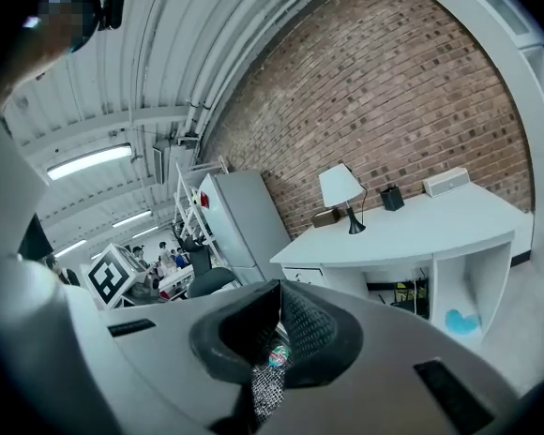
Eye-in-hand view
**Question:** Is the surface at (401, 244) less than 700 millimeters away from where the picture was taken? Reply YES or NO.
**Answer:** YES

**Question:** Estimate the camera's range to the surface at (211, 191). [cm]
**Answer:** The surface at (211, 191) sits about 112.9 centimeters away.

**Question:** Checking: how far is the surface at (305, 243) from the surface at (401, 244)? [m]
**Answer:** 0.607 meters

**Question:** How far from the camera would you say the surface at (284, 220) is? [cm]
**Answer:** 154.8 centimeters or so.

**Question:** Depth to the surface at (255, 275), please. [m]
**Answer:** Close to 1.161 meters.

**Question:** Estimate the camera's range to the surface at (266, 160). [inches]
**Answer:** Its depth is about 55.4 inches.

